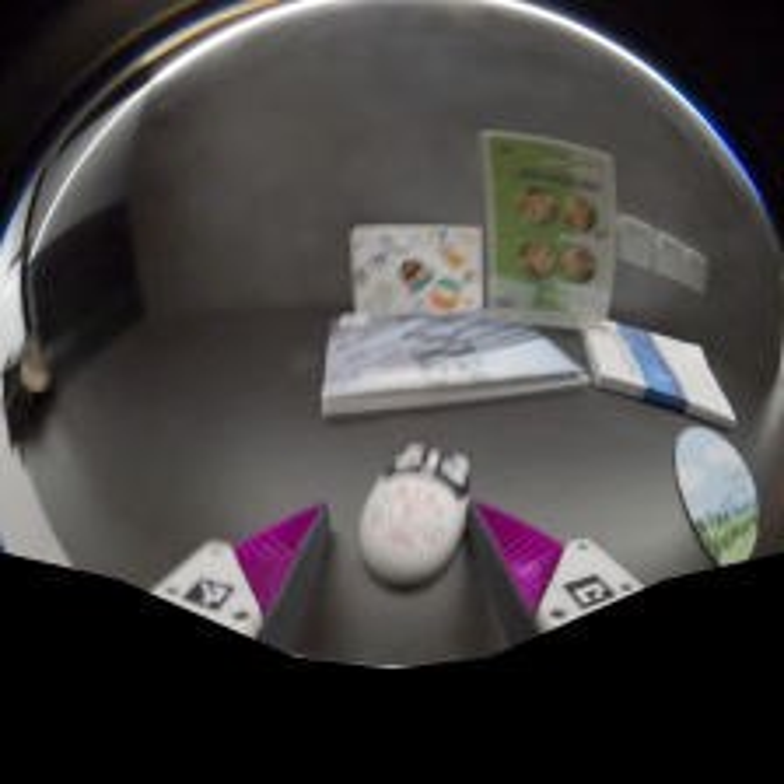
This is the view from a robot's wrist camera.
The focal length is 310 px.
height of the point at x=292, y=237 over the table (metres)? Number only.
0.144
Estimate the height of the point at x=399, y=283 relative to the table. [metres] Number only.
0.059
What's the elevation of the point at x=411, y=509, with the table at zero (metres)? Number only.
0.035
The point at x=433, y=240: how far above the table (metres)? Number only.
0.128
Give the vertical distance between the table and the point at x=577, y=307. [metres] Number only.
0.051
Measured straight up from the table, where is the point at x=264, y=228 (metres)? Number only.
0.172
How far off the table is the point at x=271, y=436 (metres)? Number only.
0.000
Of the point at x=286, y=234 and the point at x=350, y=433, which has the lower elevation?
point at x=350, y=433
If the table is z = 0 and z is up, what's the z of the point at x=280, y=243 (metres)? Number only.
0.135
